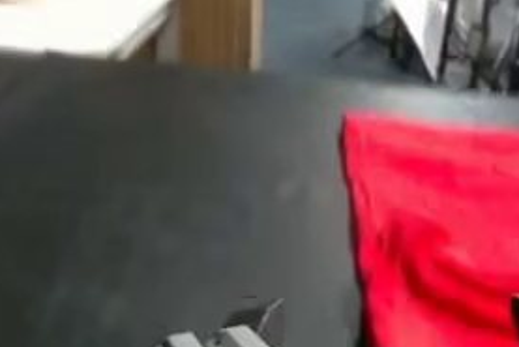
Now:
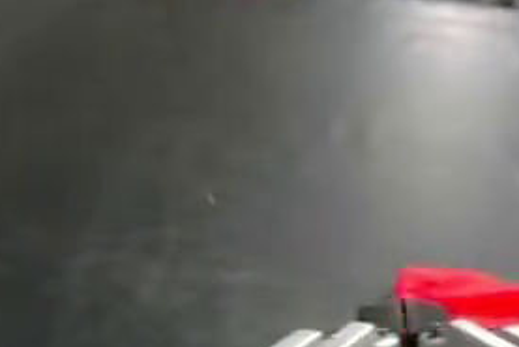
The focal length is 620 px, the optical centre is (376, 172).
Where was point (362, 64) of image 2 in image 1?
[314, 139]
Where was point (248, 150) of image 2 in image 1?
[207, 211]
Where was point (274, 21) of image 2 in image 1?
[237, 103]
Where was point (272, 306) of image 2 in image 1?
[220, 335]
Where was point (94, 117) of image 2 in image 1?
[73, 183]
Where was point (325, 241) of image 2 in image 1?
[269, 283]
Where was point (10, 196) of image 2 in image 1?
out of view
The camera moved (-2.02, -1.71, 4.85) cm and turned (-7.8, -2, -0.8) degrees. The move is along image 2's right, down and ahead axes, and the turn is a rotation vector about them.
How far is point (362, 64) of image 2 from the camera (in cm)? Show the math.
Match in image 1: (314, 139)
Lens distortion: small
With the camera's turn undone = (314, 139) rotated by (7.8, 2, 0.8) degrees = (336, 53)
Shift in x = 336 - 362 = -26 px
Pixels from centre = 336 - 376 = -40 px
Depth = (focal length * move right - pixels from centre * move ahead) / shift = (620 * (-2.02) - (-40) * 4.85) / (-26) = (-1252.4 - (-194)) / (-26) = -1058.4 / (-26) = 40.7 cm
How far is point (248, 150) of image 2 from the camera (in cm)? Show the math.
Match in image 1: (207, 211)
Lens distortion: small
With the camera's turn undone = (207, 211) rotated by (7.8, 2, 0.8) degrees = (230, 124)
Shift in y = 124 - 150 = -26 px
Pixels from centre = 124 - 172 = -48 px
Depth = (focal length * move down - pixels from centre * move ahead) / shift = (620 * (-1.71) - (-48) * 4.85) / (-26) = (-1060.2 - (-232.8)) / (-26) = -827.4 / (-26) = 31.8 cm
